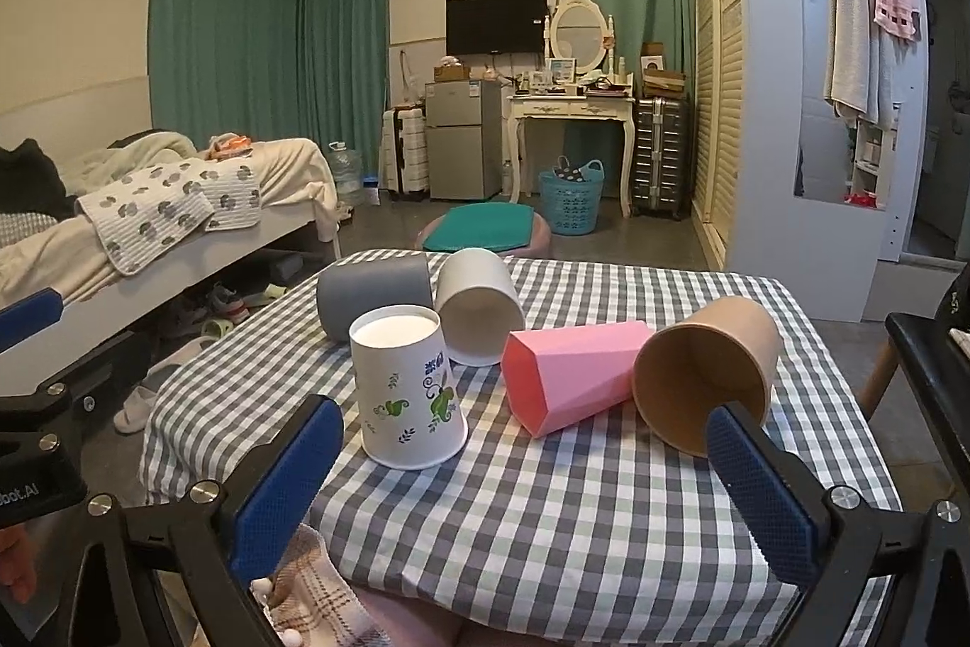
Query: How wide is the pink cup where the fingers would close on it (centimetres)? Answer in JSON.
Result: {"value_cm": 8.2}
Query: What's the depth to the checked table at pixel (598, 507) (centimetres)? Answer in JSON.
Result: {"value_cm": 21.0}
Query: What's the spatial distance between the checked table and the pink cup at pixel (570, 372) (centimetres)? Answer in JSON.
Result: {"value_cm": 8.2}
Query: Tell me the distance from the viewpoint to the pink cup. Give it in centimetres. Answer in JSON.
Result: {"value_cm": 25.5}
